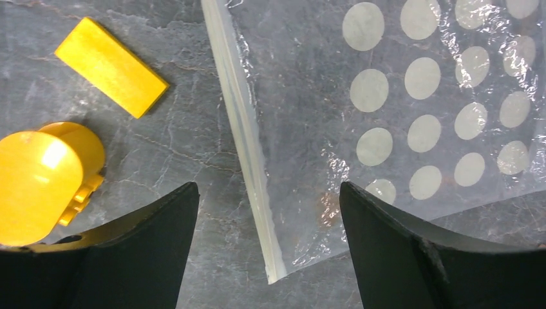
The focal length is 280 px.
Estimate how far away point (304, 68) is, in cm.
17.8
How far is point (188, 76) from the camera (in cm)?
16.6
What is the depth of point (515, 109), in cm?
22.2
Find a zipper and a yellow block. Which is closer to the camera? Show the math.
Zipper: at (248, 129), depth ≈ 18.1 cm
Yellow block: at (109, 67), depth ≈ 14.5 cm
Compare the depths: 14.5 < 18.1
Answer: yellow block
